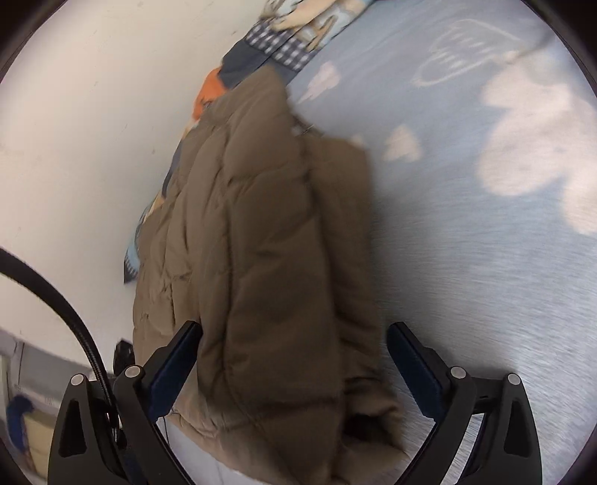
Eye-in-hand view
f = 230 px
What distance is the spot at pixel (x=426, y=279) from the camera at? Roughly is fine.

Approx. 4 inches.

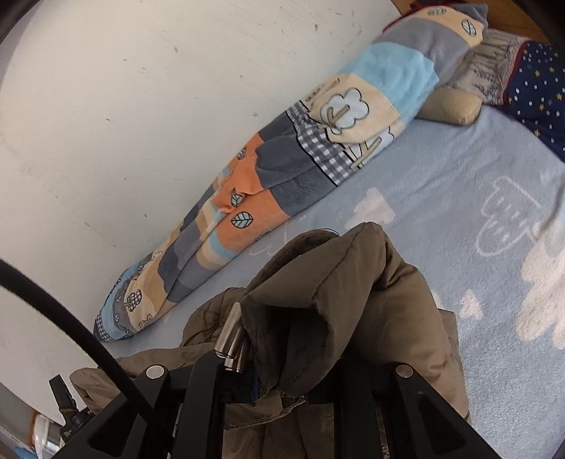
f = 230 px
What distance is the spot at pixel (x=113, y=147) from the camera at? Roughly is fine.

Approx. 32 inches.

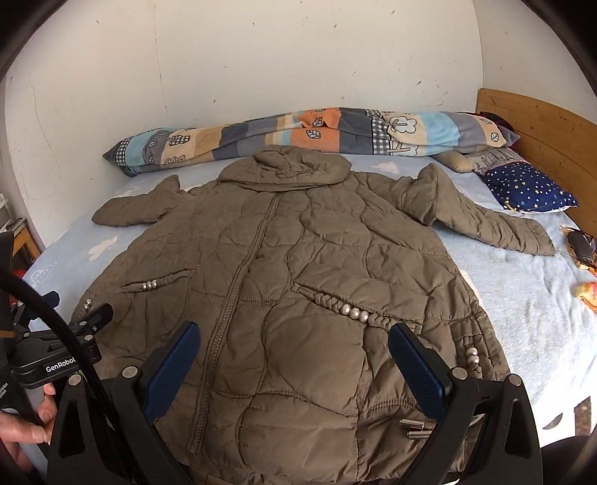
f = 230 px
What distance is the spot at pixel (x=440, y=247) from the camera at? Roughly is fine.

Approx. 10 inches.

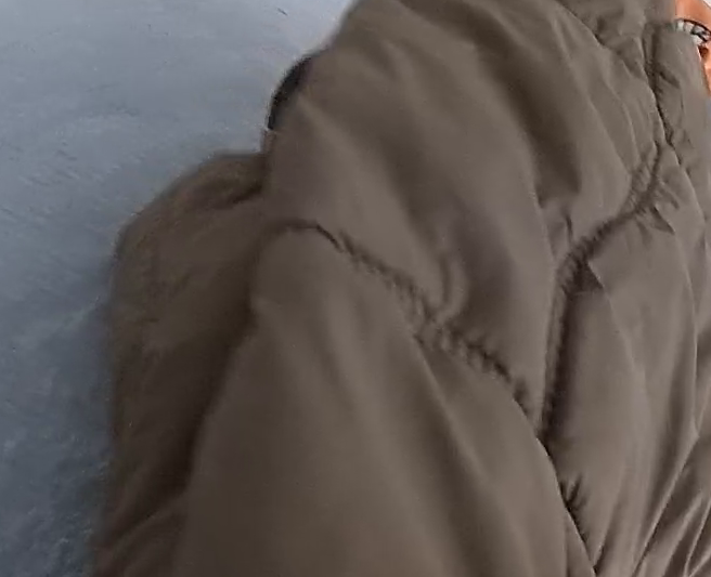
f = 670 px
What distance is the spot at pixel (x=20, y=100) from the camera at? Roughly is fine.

Approx. 7 inches.

